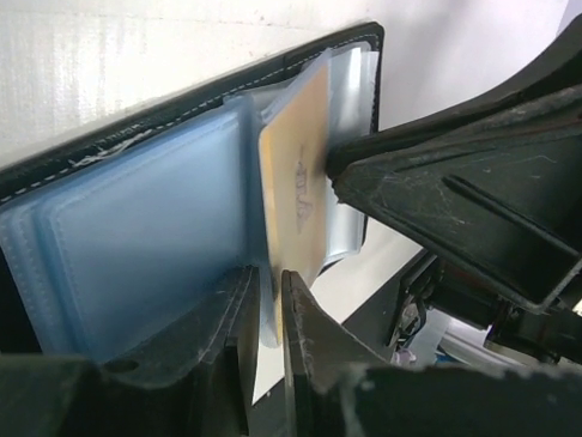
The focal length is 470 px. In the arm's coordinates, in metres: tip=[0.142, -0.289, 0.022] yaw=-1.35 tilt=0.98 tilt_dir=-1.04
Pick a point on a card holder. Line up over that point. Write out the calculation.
Card holder: pixel (50, 225)
Spot straight below the gripper: (268, 274)
Gap right in the picture ≈ -0.056 m
Gap up in the picture ≈ 0.049 m
Picture right, in the arm's axes = (cos(yaw), sin(yaw)) = (cos(-1.35), sin(-1.35)) = (0.219, -0.976)
Picture up, in the arm's axes = (-sin(yaw), cos(yaw)) = (0.976, 0.219)
Move = gap right · picture right + gap up · picture up = -0.056 · (0.219, -0.976) + 0.049 · (0.976, 0.219) = (0.036, 0.065) m
Target = tip + move = (0.142, -0.289) + (0.036, 0.065) = (0.178, -0.224) m
Distance to move = √(0.036² + 0.065²) = 0.074 m
Lined up before moving (within 0.02 m)? 0.074 ≥ 0.02, so no
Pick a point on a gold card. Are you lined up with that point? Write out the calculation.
Gold card: pixel (295, 140)
Spot straight below the gripper: (268, 274)
Gap right in the picture ≈ 0.019 m
Gap up in the picture ≈ 0.038 m
Picture right, in the arm's axes = (cos(yaw), sin(yaw)) = (cos(-1.35), sin(-1.35)) = (0.219, -0.976)
Picture up, in the arm's axes = (-sin(yaw), cos(yaw)) = (0.976, 0.219)
Move = gap right · picture right + gap up · picture up = 0.019 · (0.219, -0.976) + 0.038 · (0.976, 0.219) = (0.041, -0.010) m
Target = tip + move = (0.142, -0.289) + (0.041, -0.010) = (0.183, -0.299) m
Distance to move = √(0.041² + (-0.010)²) = 0.042 m
Lined up (within 0.02 m)? 0.042 ≥ 0.02, so no
